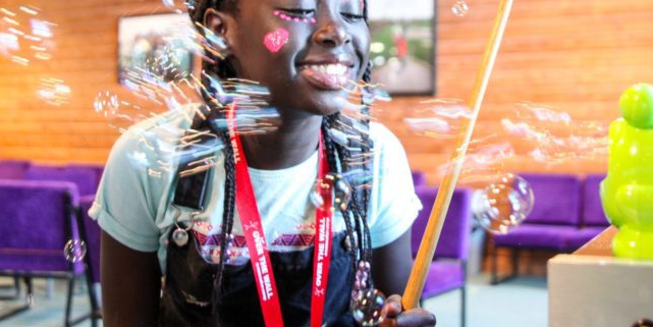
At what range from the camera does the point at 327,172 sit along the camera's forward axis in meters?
1.10

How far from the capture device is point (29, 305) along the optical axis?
4294 mm

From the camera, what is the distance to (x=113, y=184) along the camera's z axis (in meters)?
1.08

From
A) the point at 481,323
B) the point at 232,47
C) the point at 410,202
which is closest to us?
the point at 232,47

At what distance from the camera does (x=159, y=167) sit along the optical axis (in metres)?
1.07

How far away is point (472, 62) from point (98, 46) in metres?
3.32

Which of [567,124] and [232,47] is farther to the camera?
[567,124]

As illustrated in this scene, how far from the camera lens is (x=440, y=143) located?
601 centimetres

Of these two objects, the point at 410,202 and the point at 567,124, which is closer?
the point at 410,202

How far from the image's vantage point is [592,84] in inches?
215

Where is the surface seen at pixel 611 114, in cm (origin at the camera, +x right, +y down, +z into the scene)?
(200, -35, 542)

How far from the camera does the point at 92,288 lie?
3.20 metres

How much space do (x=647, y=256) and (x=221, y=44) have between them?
0.61 meters

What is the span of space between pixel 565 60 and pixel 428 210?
112 inches

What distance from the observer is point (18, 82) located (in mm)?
5285

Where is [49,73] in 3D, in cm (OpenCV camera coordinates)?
(-255, -82, 669)

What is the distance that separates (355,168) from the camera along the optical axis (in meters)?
1.11

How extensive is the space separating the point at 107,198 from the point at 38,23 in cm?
60

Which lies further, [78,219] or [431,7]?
[431,7]

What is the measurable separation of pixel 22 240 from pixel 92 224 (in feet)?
2.88

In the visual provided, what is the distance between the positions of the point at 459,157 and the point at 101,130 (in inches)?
248

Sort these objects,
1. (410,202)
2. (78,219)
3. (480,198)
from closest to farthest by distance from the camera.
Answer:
(410,202) < (480,198) < (78,219)

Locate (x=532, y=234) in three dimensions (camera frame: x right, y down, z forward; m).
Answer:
(1.33, 0.46, 5.01)
